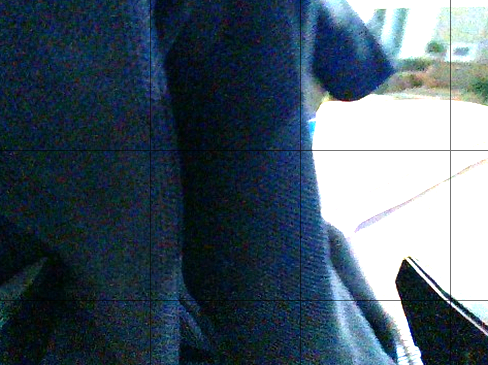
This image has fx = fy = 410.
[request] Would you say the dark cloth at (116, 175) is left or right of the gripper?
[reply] left
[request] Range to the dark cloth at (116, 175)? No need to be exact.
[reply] 7cm
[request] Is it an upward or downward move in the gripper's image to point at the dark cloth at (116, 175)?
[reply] up
